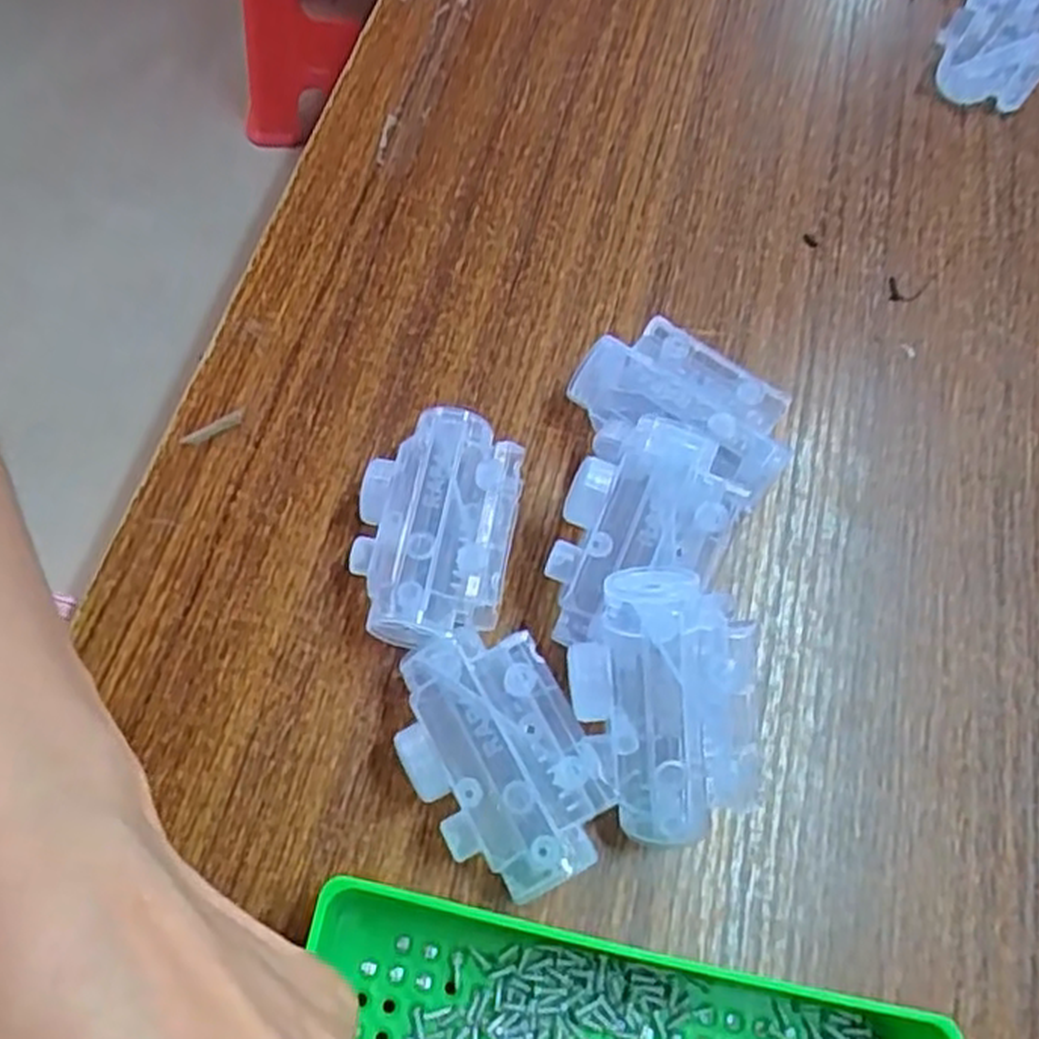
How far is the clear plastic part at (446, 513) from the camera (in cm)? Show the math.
Endpoints: (453, 406), (414, 648)
Real span ≈ 7.3 cm
Span in the image = √((453 - 414)² + (648 - 406)²) = 245 px
Focal length ≈ 880 px
Depth = focal length × real span / span in the image = 880 × 7.3 / 245 = 26.2 cm
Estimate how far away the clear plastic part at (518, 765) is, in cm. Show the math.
Endpoints: (435, 638), (573, 877)
Real span ≈ 7.5 cm
Span in the image = √((573 - 435)² + (877 - 638)²) = 276 px
Depth = focal length × real span / span in the image = 880 × 7.5 / 276 = 23.9 cm
